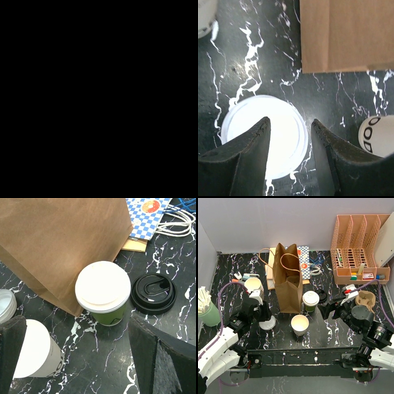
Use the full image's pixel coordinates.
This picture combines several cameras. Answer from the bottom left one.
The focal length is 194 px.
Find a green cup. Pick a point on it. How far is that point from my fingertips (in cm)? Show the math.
Where the fingertips would meet: at (75, 319), depth ≈ 14.9 cm
Green cup: at (102, 295), depth ≈ 29.7 cm
Forward = object depth - fingertip depth = 29.7 - 14.9 = 14.8 cm
Right of the fingertips ≈ 3.4 cm
Down from the fingertips ≈ -2.0 cm
Distance = √(forward² + right² + down²) = √(14.8² + 3.4² + (-2.0)²) = 15.3 cm
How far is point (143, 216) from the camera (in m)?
0.481
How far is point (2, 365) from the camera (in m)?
0.108
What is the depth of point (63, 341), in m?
0.400
